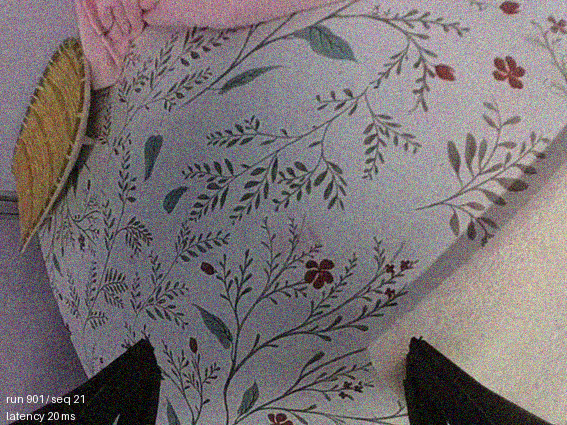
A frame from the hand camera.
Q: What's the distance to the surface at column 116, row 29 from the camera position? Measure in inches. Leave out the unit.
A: 7
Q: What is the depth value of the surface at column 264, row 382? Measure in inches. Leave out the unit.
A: 6
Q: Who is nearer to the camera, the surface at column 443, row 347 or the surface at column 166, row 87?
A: surface at column 443, row 347
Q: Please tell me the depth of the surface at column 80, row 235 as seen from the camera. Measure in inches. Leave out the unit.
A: 9
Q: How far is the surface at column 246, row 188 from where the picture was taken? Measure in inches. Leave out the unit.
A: 6
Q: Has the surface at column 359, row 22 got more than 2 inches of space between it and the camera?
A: Yes
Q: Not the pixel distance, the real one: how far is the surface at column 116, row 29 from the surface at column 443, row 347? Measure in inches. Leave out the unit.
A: 12
